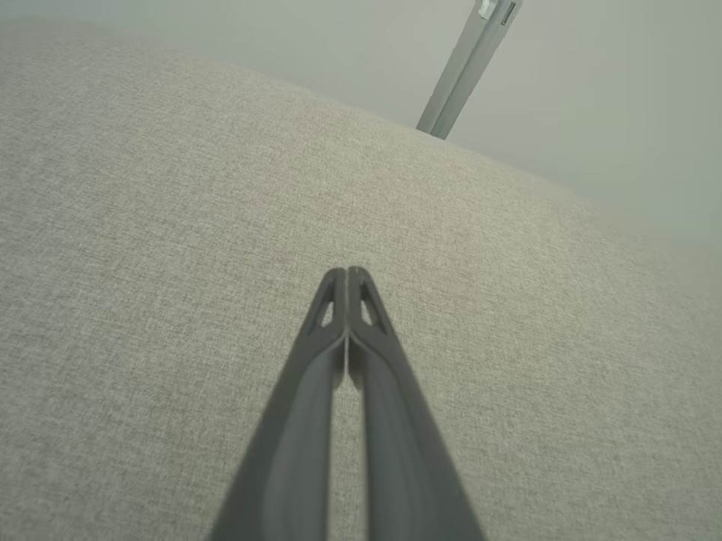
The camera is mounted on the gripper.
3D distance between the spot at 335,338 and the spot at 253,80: 348 millimeters.
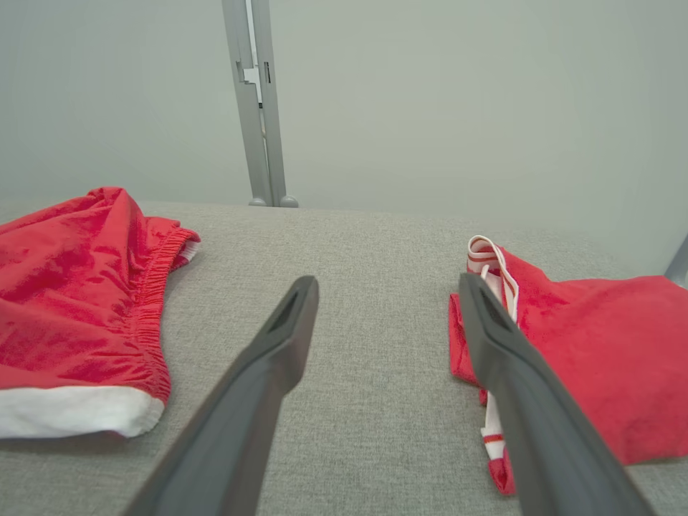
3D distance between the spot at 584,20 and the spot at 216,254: 687 millimeters.
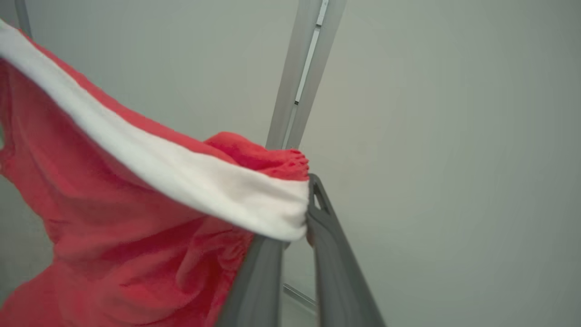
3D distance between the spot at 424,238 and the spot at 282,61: 481 millimeters.
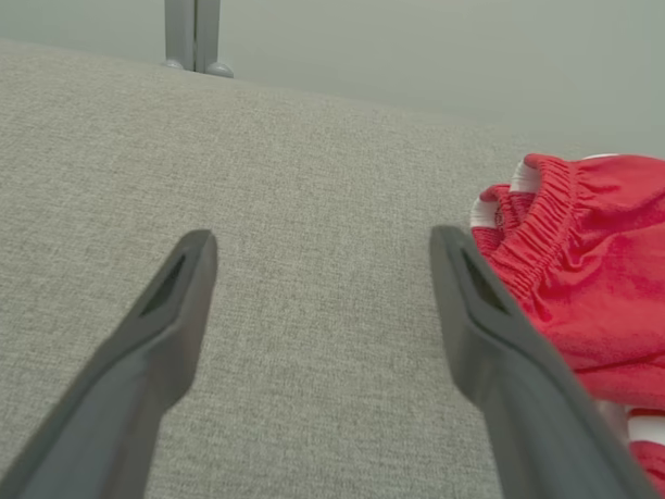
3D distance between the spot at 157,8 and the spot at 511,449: 738 millimeters.
